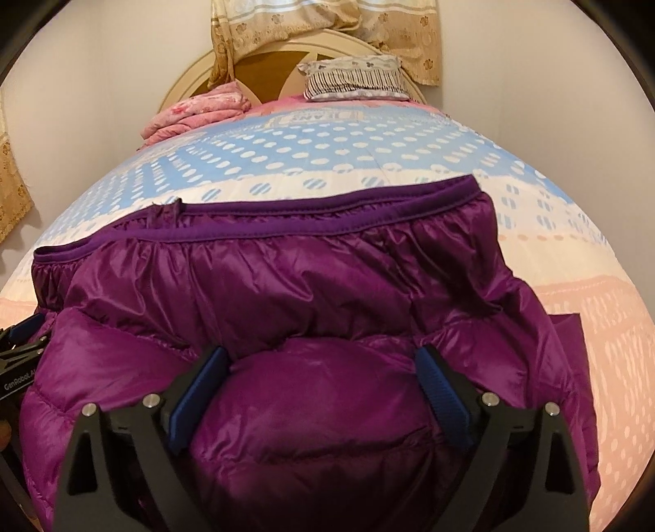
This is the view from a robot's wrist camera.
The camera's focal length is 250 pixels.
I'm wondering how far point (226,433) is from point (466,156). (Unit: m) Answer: 0.508 m
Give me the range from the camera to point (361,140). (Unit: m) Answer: 0.432 m
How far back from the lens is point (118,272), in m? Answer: 0.113 m
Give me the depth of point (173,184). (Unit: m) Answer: 0.382 m
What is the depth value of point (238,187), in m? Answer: 0.321 m
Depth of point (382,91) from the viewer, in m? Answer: 1.003 m
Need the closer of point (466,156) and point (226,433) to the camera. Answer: point (226,433)
